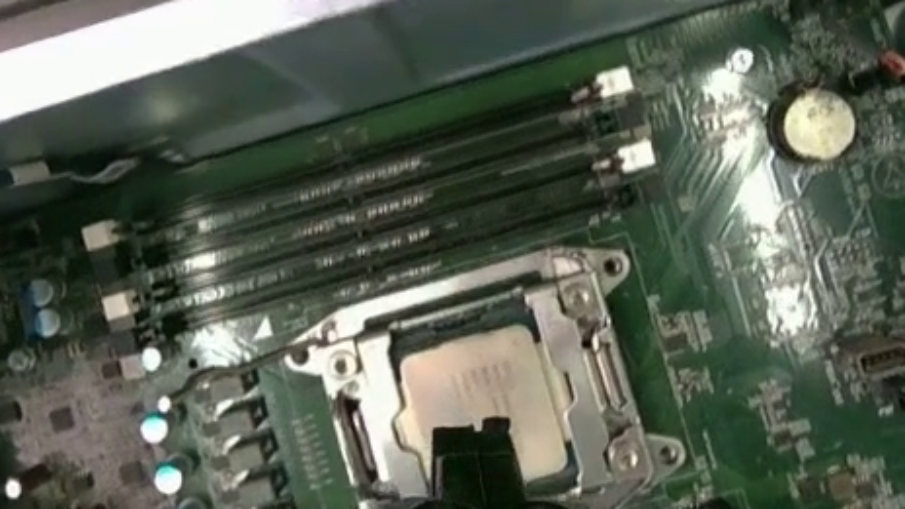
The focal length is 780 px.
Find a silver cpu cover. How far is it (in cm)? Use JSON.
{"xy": [508, 340], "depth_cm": 21.5}
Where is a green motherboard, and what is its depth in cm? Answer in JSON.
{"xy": [75, 330], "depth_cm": 22.9}
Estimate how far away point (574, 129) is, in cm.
22.1
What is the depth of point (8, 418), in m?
0.228
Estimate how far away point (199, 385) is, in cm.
22.6
